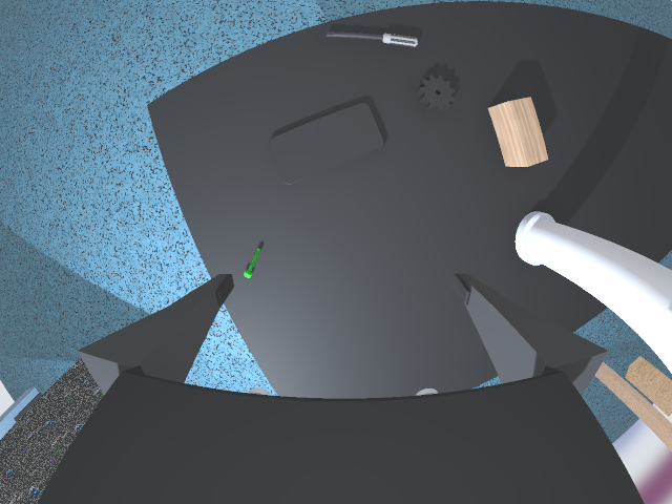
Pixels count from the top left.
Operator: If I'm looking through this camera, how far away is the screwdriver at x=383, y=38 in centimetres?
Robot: 30.5 cm
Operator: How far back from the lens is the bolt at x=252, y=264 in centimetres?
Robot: 38.8 cm
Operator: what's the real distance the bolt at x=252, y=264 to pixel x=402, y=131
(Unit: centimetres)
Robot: 27.8 cm
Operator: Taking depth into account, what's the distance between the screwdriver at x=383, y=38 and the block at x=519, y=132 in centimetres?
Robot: 22.4 cm
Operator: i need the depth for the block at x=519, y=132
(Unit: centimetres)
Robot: 30.2 cm
